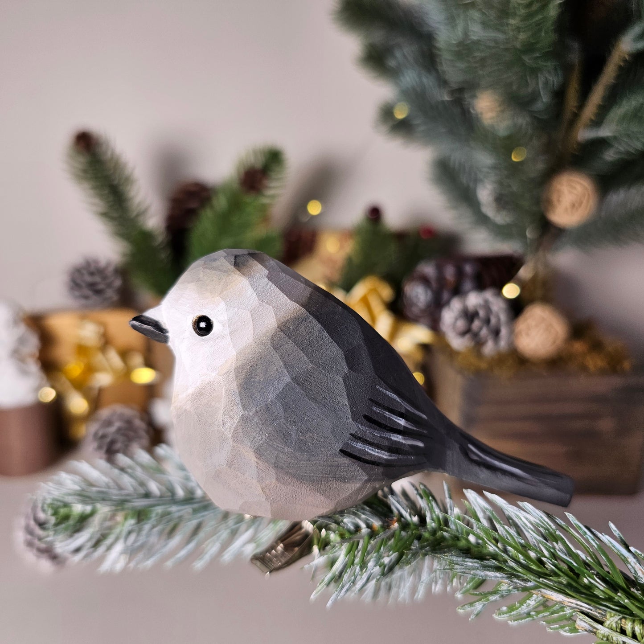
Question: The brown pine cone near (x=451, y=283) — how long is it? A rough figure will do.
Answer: 51 millimeters

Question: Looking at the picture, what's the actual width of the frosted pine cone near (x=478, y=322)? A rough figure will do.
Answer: 28 millimeters

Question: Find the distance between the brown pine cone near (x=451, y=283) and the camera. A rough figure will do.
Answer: 356 millimeters

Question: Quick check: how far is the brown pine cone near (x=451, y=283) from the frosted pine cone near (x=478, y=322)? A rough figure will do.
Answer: 22 millimeters

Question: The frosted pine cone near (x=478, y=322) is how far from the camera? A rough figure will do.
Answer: 342 millimeters

